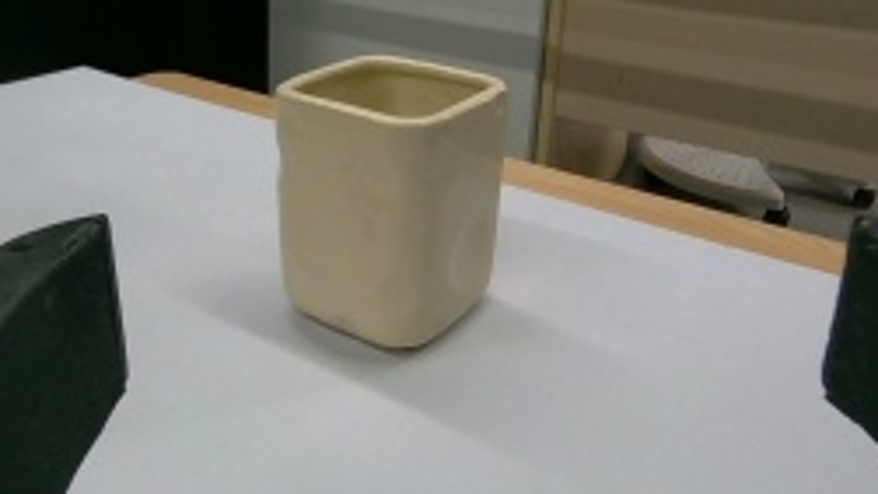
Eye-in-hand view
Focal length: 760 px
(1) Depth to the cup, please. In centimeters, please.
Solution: 29.5 cm.
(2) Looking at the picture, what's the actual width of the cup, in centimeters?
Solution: 9.3 cm.
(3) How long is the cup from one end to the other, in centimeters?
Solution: 13.2 cm.
